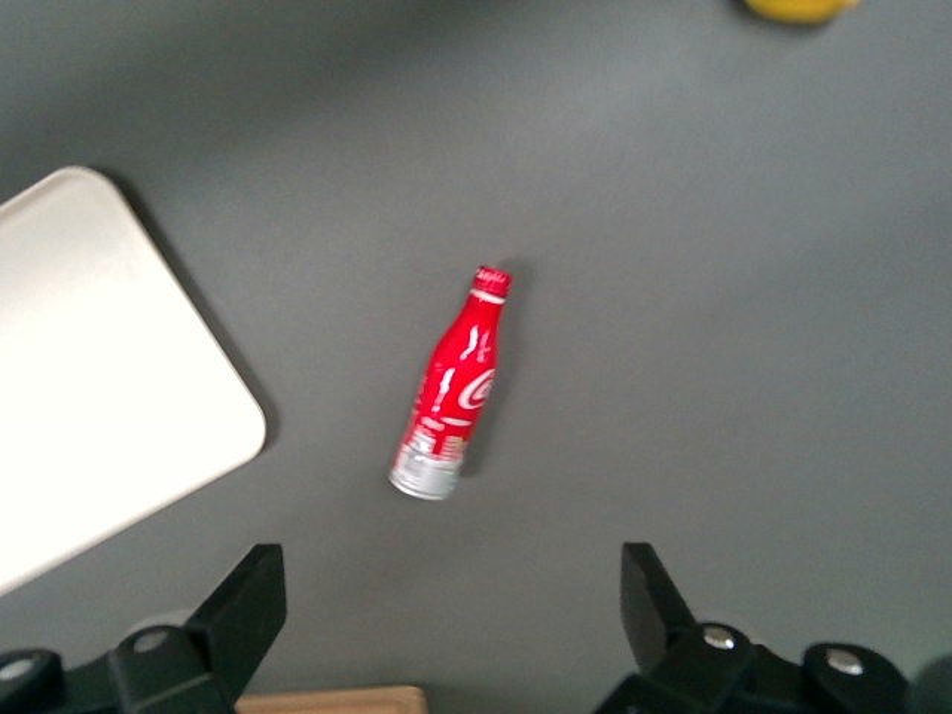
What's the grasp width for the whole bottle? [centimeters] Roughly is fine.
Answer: 5 cm.
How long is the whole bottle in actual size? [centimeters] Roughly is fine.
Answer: 19 cm.
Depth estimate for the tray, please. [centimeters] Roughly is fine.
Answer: 48 cm.
